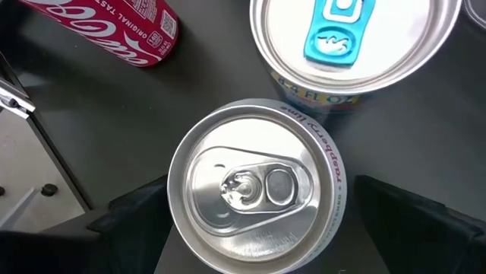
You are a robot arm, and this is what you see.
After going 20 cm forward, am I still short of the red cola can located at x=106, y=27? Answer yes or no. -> no
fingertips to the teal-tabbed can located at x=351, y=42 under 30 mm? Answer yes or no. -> no
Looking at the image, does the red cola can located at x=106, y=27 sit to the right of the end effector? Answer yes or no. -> no
